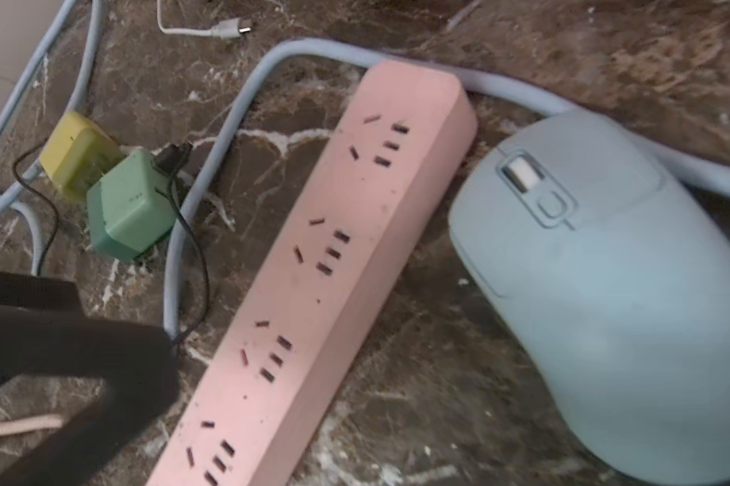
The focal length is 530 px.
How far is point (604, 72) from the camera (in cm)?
18.7
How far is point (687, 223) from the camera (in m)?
0.133
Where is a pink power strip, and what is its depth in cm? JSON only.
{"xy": [404, 135], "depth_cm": 19.0}
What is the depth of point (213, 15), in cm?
33.1
